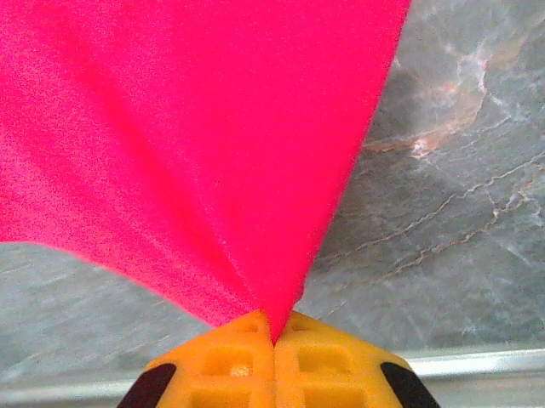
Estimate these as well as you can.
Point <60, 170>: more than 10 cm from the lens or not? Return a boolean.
True

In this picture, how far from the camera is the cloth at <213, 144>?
11.9 cm.

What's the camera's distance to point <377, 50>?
10.1 cm.

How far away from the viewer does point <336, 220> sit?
12.0 cm.

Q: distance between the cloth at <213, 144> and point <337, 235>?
5.6 cm.

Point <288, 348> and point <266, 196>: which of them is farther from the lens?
Point <266, 196>.

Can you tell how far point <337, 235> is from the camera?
12.2 cm.

